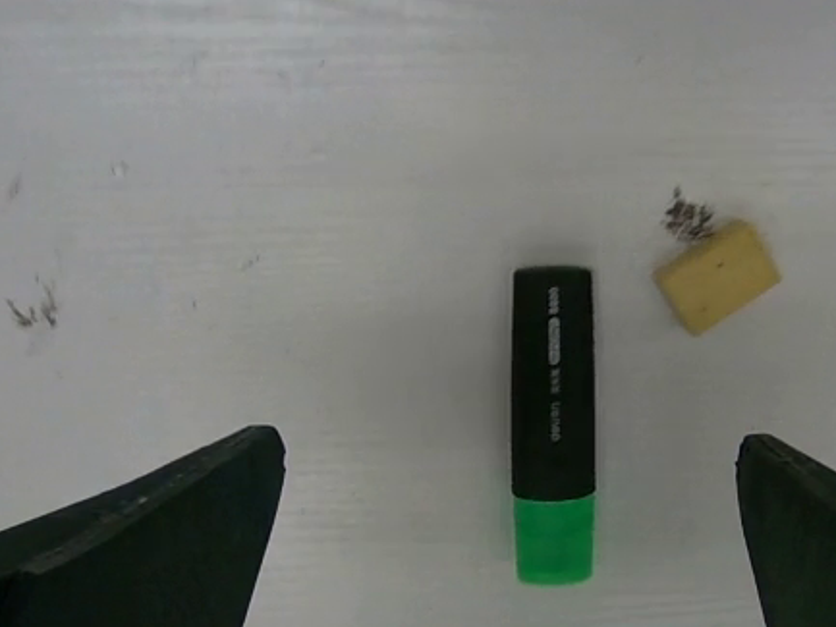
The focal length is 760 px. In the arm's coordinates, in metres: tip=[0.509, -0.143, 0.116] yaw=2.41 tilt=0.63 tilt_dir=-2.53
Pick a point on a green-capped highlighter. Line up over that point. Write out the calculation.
Green-capped highlighter: pixel (551, 334)
Going straight down, the gripper lands at: (469, 335)
Gap right in the picture ≈ 0.023 m
Gap up in the picture ≈ 0.003 m
Picture right, in the arm's axes = (cos(yaw), sin(yaw)) = (cos(2.41), sin(2.41)) = (-0.744, 0.668)
Picture up, in the arm's axes = (-sin(yaw), cos(yaw)) = (-0.668, -0.744)
Move = gap right × picture right + gap up × picture up = 0.023 × (-0.744, 0.668) + 0.003 × (-0.668, -0.744) = (-0.019, 0.013) m
Target = tip + move = (0.509, -0.143) + (-0.019, 0.013) = (0.490, -0.130) m
Length of the move = √((-0.019)² + 0.013²) = 0.023 m
Already lined up (within 0.02 m)? 0.023 ≥ 0.02, so no
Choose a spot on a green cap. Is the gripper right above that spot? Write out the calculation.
Green cap: pixel (551, 527)
Going straight down, the gripper lands at: (469, 335)
Gap right in the picture ≈ 0.023 m
Gap up in the picture ≈ -0.060 m
Picture right, in the arm's axes = (cos(yaw), sin(yaw)) = (cos(2.41), sin(2.41)) = (-0.744, 0.668)
Picture up, in the arm's axes = (-sin(yaw), cos(yaw)) = (-0.668, -0.744)
Move = gap right × picture right + gap up × picture up = 0.023 × (-0.744, 0.668) + (-0.060) × (-0.668, -0.744) = (0.023, 0.060) m
Target = tip + move = (0.509, -0.143) + (0.023, 0.060) = (0.532, -0.083) m
Length of the move = √(0.023² + 0.060²) = 0.064 m
Lined up (within 0.02 m)? 0.064 ≥ 0.02, so no
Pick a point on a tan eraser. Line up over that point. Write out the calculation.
Tan eraser: pixel (723, 272)
Going straight down, the gripper lands at: (469, 335)
Gap right in the picture ≈ 0.074 m
Gap up in the picture ≈ 0.021 m
Picture right, in the arm's axes = (cos(yaw), sin(yaw)) = (cos(2.41), sin(2.41)) = (-0.744, 0.668)
Picture up, in the arm's axes = (-sin(yaw), cos(yaw)) = (-0.668, -0.744)
Move = gap right × picture right + gap up × picture up = 0.074 × (-0.744, 0.668) + 0.021 × (-0.668, -0.744) = (-0.069, 0.034) m
Target = tip + move = (0.509, -0.143) + (-0.069, 0.034) = (0.440, -0.109) m
Length of the move = √((-0.069)² + 0.034²) = 0.077 m
Already lined up (within 0.02 m)? 0.077 ≥ 0.02, so no
